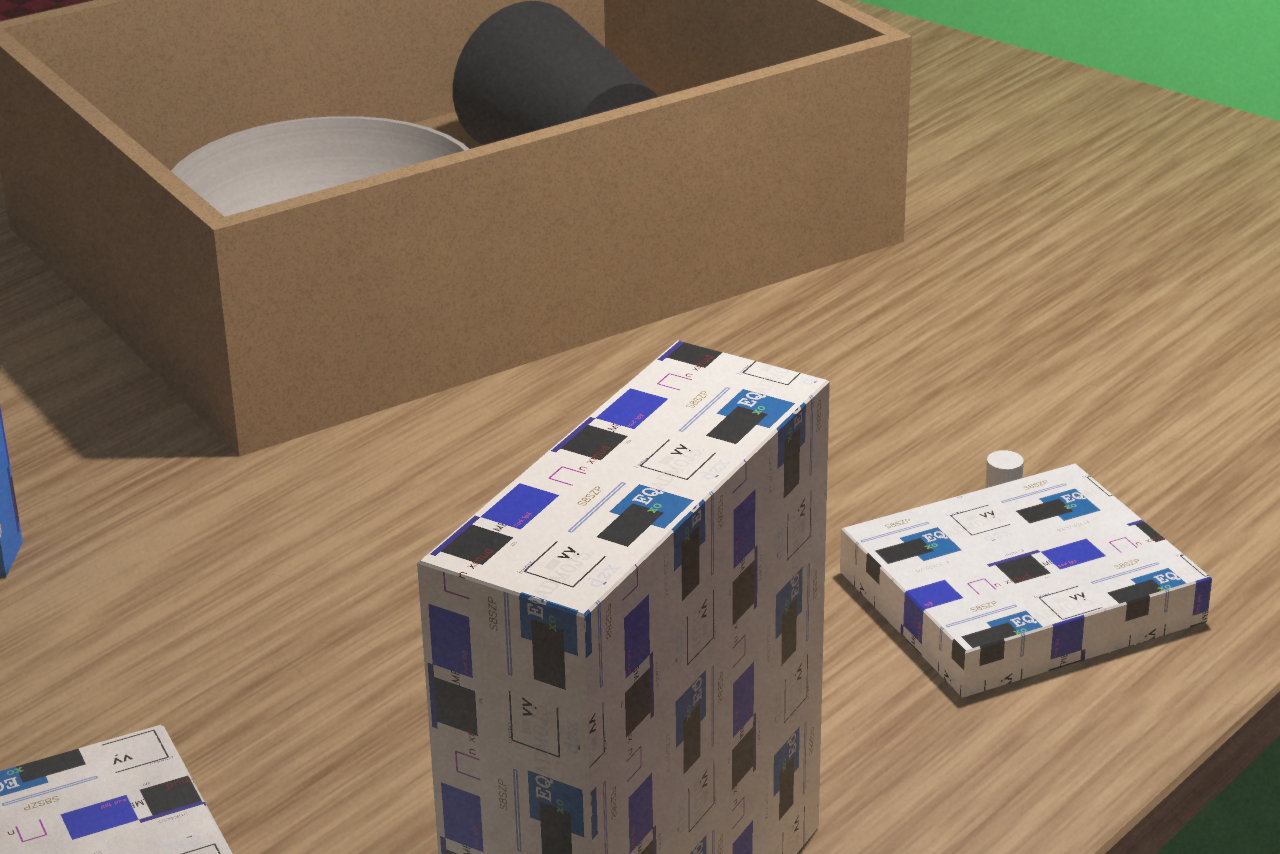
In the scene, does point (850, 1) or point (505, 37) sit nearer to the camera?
point (505, 37)

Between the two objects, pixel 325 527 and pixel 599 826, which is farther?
pixel 325 527

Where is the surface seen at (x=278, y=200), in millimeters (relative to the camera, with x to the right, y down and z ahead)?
(-199, -125, 1408)

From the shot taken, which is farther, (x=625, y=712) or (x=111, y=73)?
(x=111, y=73)

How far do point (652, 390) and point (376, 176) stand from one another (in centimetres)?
37.2

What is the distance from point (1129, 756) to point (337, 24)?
70.3 centimetres

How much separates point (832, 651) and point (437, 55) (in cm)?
59.3

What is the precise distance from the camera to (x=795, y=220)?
53.21 inches

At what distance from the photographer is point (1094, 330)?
131.2 cm

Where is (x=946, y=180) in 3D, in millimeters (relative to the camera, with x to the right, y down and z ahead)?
(176, -142, 1469)

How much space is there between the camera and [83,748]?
99.5 cm

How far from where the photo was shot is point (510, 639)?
2.551 feet

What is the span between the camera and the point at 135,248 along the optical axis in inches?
49.56

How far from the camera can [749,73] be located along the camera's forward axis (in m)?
1.302

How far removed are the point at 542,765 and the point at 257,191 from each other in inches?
26.61

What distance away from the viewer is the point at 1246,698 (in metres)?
1.042

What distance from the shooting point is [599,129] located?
125.4 cm

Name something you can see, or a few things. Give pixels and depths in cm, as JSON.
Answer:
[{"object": "cup", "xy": [536, 74], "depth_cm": 141.6}]
